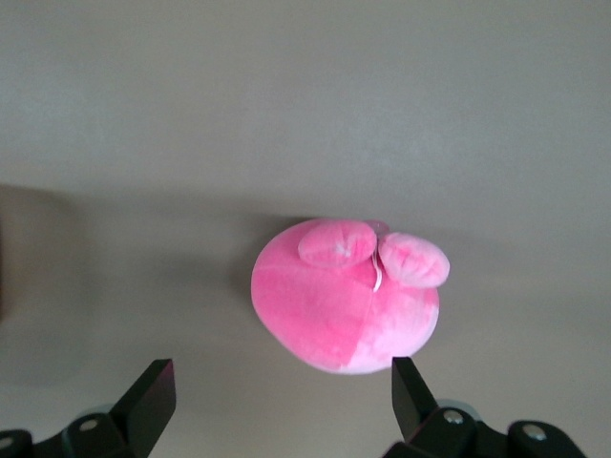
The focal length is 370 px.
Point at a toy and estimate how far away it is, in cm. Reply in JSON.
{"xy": [345, 293], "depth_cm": 29.5}
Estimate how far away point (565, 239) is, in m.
0.43
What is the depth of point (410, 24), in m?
0.40
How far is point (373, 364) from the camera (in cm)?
31.4
